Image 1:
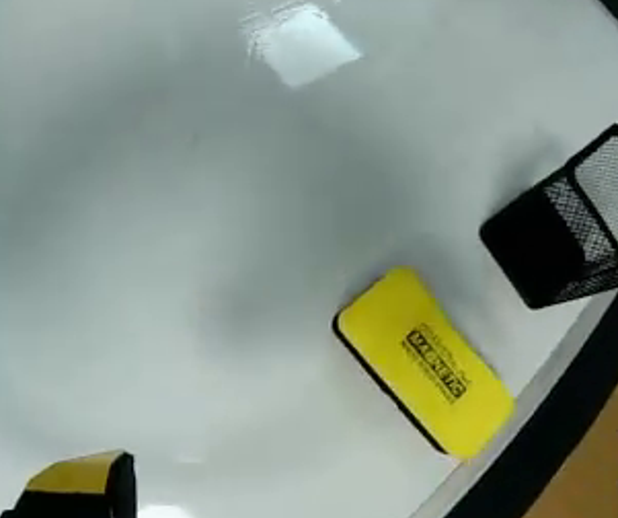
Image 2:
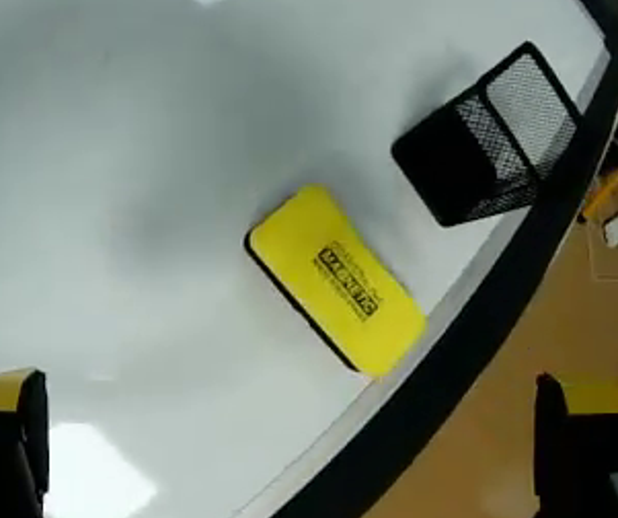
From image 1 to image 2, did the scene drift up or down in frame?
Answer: Up.
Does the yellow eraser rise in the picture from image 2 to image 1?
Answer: No.
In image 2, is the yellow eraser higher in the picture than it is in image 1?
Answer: Yes.
